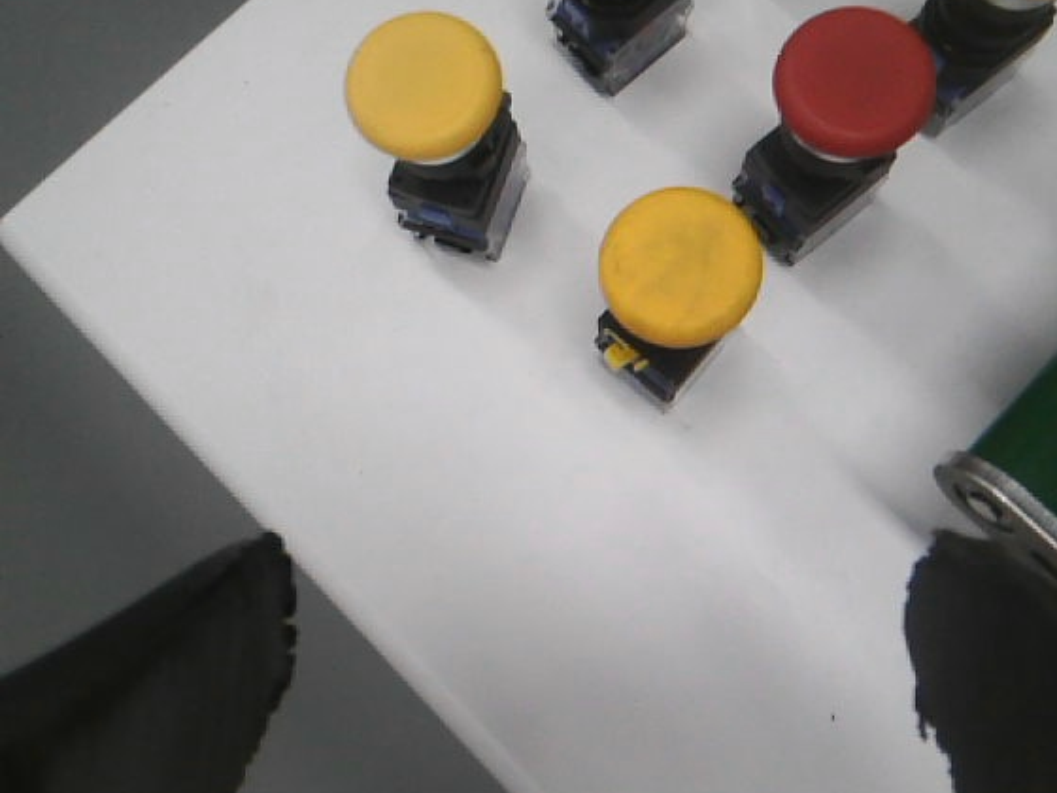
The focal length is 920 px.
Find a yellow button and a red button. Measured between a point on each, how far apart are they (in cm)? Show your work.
Yellow button: at (425, 78), depth: about 22.4 cm
Red button: at (854, 80), depth: about 22.0 cm
Difference across the image: about 10.2 cm
Depth difference = 22.4 - 22.0 = 0.4 cm
Distance = sqrt(difference across the image^2 + depth difference^2) = sqrt(10.2^2 + 0.4^2) = 10.2 cm
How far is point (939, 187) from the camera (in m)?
0.293
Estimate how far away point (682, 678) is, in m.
0.263
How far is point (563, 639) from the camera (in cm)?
26.7
